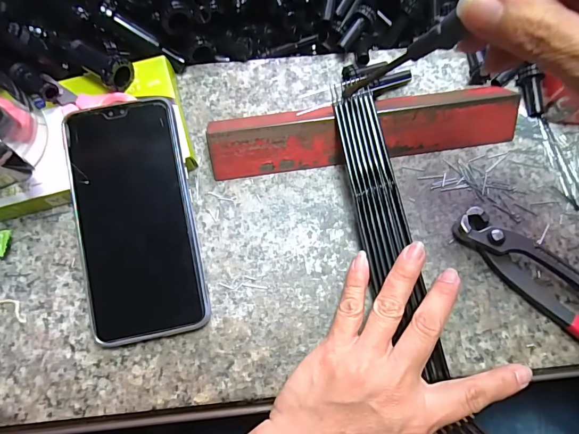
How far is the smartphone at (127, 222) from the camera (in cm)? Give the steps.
Opposite edges: (114, 104), (157, 337)
Physical span parallel to the image plane ≈ 15.7 cm
Apparent span = √((157 - 114)² + (337 - 104)²) = 237 px
Focal length ≈ 380 px
Distance from the camera = focal length × physical span / apparent span = 380 × 15.7 / 237 = 25.2 cm
